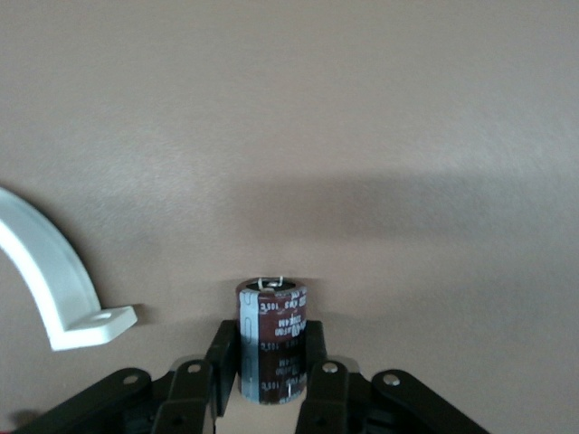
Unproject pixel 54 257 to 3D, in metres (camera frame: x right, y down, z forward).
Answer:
(-0.103, 0.016, 0.150)

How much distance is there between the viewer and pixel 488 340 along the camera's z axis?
17.1 centimetres

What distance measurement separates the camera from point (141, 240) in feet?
0.537

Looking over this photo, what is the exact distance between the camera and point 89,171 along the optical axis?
161 millimetres

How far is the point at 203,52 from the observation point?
15.8 centimetres

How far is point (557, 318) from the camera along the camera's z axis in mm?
170

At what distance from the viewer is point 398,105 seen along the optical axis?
0.528 ft

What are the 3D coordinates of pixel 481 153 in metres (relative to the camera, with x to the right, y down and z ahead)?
(0.089, -0.032, 0.163)

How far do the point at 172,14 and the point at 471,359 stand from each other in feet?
0.707

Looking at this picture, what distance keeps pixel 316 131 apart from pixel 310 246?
5.3cm

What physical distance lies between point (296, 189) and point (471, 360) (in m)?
0.120

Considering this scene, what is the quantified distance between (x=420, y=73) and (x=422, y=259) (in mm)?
87

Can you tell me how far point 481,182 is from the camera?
6.48 inches

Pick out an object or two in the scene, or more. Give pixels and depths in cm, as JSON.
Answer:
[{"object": "brown electrolytic capacitor", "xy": [272, 334], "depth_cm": 13.8}]

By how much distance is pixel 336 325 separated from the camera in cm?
16.9
